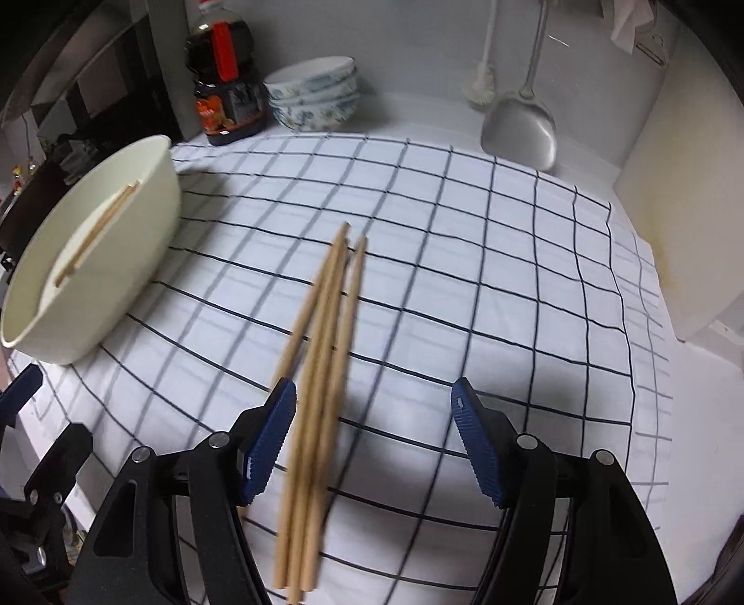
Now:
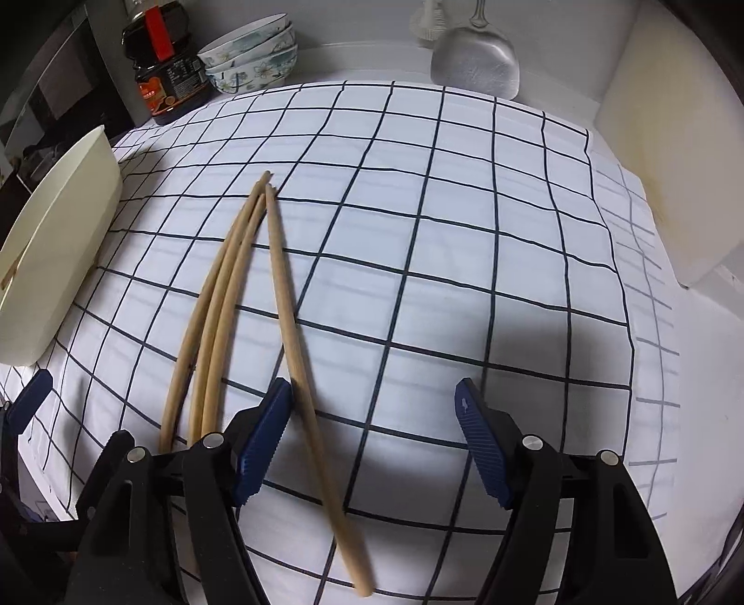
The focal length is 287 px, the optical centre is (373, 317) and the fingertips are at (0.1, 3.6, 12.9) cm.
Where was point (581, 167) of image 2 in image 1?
[603, 239]
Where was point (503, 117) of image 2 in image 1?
[543, 191]
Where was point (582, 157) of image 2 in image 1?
[604, 229]
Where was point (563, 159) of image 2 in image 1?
[589, 232]
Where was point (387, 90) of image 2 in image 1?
[446, 155]
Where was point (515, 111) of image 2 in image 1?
[553, 186]
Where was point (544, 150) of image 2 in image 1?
[574, 223]
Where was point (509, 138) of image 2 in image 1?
[546, 212]
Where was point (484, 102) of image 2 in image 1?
[528, 176]
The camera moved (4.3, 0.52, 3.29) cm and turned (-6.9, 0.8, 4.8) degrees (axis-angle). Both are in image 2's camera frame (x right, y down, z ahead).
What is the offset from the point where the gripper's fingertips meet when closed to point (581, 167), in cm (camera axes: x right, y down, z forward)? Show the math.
In image 1: (603, 239)
Lens distortion: too large to triangulate
Depth: about 17.2 cm
Right of the camera: about 17.9 cm
Down from the camera: about -12.9 cm
Offset = (right, down, depth) - fingertips = (17.9, -12.9, 17.2) - (0.1, 3.6, 12.9) = (17.8, -16.5, 4.3) cm
Is that point where the fingertips would close? no
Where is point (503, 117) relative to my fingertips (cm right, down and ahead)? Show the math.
In image 1: (543, 191)
Lens distortion: too large to triangulate
Depth: about 18.4 cm
Right of the camera: about 11.3 cm
Down from the camera: about -17.4 cm
Offset = (right, down, depth) - fingertips = (11.3, -17.4, 18.4) - (0.1, 3.6, 12.9) = (11.2, -21.0, 5.5) cm
Is that point where the fingertips would close? no
